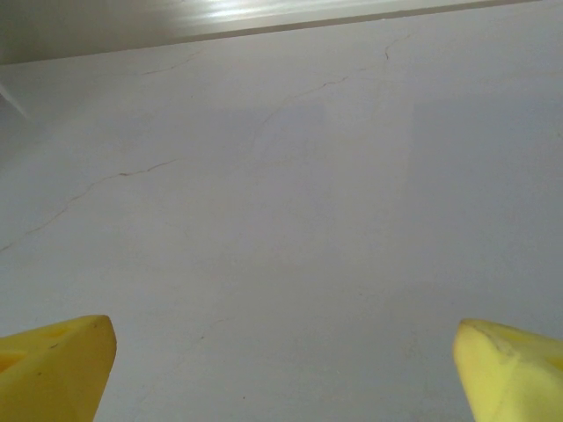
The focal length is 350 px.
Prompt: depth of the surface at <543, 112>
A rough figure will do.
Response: 23 cm

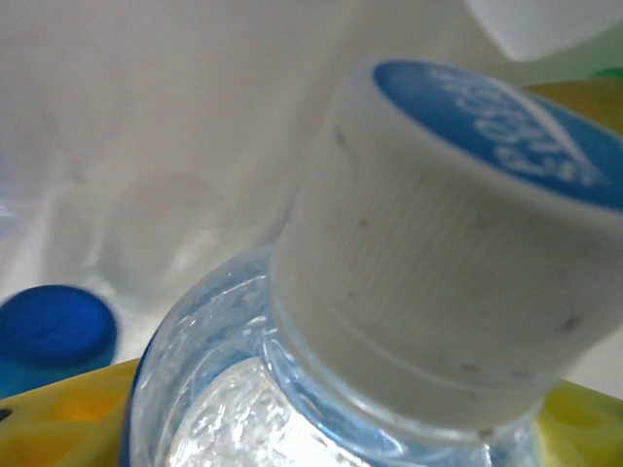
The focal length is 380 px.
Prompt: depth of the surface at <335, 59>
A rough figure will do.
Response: 8 cm

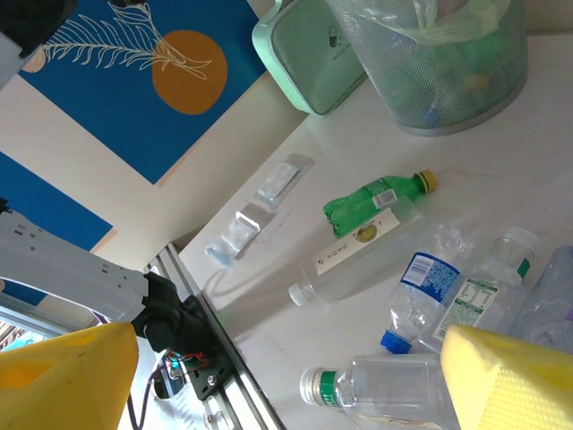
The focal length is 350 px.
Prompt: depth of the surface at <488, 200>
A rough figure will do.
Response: 45 cm

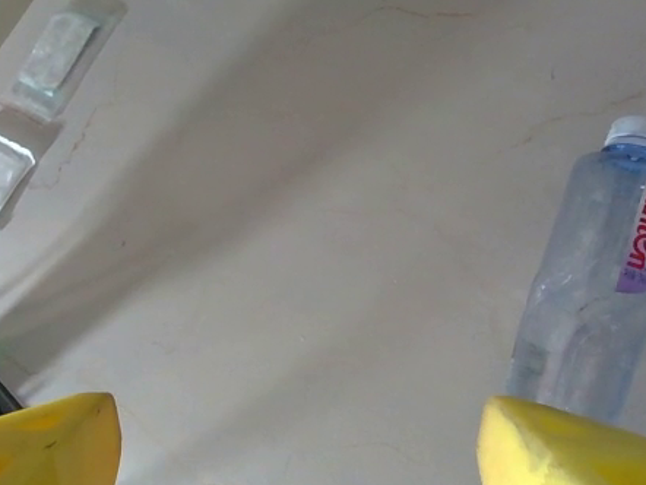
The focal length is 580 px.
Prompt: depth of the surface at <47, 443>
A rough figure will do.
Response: 7 cm

